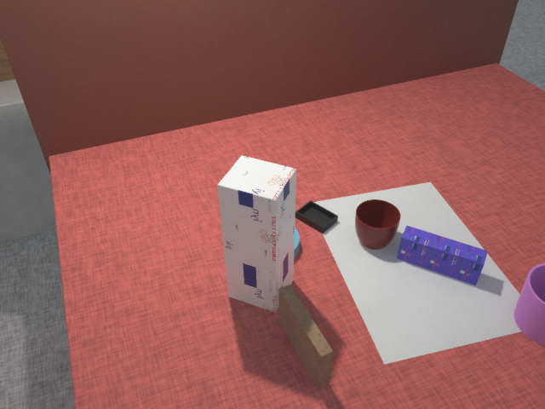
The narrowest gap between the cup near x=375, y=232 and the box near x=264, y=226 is 14.7 cm.
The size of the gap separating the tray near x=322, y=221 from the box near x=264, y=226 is 13.2 cm.
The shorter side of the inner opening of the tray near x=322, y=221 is 4.2 cm.
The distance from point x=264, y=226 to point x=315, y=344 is 17.9 cm.
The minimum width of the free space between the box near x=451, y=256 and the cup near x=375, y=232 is 1.3 cm.
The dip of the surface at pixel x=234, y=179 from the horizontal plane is 0°.
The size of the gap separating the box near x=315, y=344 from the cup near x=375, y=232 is 20.6 cm.
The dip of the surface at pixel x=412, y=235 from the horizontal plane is 1°.
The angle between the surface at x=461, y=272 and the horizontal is 90°.
